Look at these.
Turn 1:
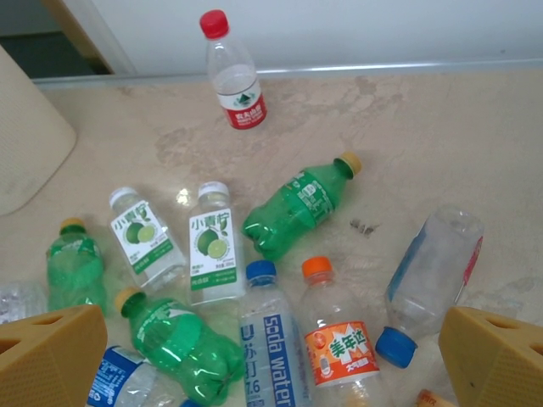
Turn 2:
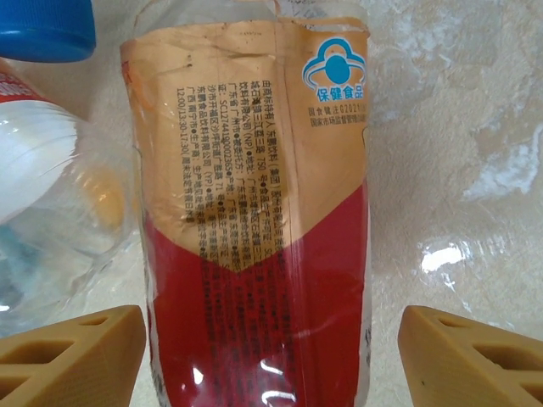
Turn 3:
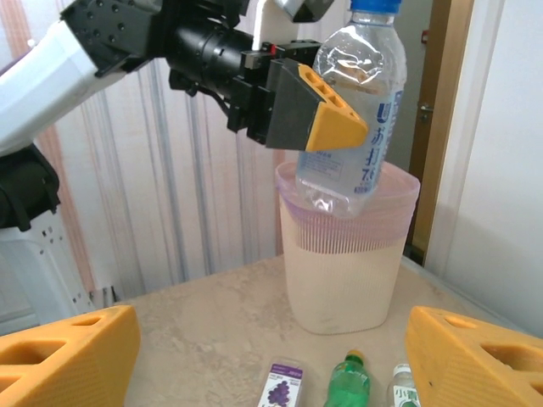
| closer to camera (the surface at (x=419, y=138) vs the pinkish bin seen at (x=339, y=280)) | The pinkish bin seen at (x=339, y=280). |
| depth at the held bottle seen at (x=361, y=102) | 227 mm. |
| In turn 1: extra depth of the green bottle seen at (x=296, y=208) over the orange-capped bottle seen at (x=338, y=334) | 80 mm. |
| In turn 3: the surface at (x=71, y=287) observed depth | 453 mm. |
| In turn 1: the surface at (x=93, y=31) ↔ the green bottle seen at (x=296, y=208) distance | 638 mm. |
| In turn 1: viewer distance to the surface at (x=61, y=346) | 77 mm. |
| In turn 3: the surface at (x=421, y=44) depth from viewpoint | 2306 mm. |
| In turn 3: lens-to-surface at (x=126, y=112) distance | 715 mm. |
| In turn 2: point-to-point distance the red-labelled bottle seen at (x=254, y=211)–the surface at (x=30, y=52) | 81 mm. |
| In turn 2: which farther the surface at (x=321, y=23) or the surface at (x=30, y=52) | The surface at (x=30, y=52). |
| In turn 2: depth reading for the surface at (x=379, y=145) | 112 mm. |
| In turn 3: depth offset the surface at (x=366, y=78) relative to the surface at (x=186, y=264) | -686 mm. |
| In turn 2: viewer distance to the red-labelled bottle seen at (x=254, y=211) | 64 mm. |
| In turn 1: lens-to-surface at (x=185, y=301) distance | 375 mm. |
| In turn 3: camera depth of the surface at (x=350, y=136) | 222 mm. |
